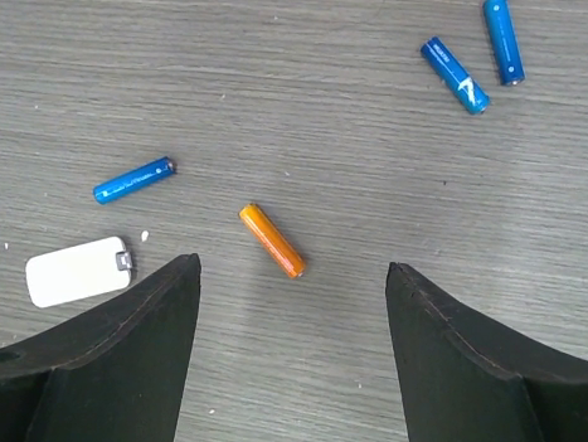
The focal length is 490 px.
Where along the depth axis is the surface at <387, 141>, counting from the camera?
0.243 meters

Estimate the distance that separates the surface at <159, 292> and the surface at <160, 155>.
0.160 meters

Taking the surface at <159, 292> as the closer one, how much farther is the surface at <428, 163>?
0.127 meters

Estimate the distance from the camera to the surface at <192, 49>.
0.258 meters

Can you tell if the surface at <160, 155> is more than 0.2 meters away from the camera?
yes

